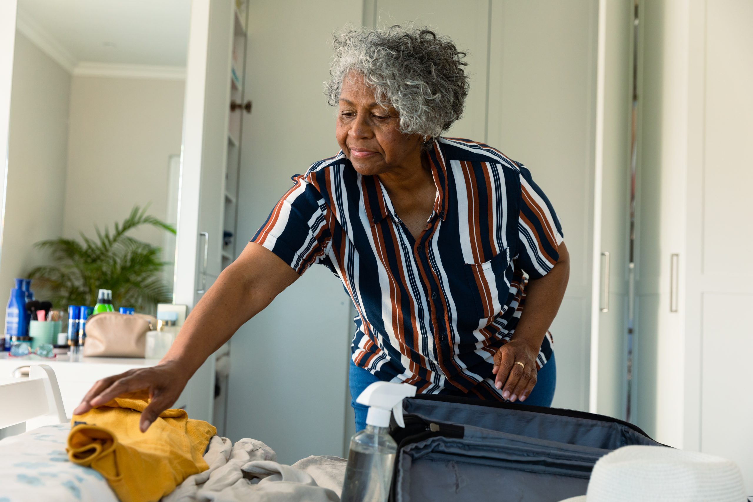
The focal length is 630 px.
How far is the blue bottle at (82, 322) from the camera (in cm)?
248.2
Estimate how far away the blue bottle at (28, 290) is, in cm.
247.3
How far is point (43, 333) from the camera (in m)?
2.42
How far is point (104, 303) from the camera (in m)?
2.48
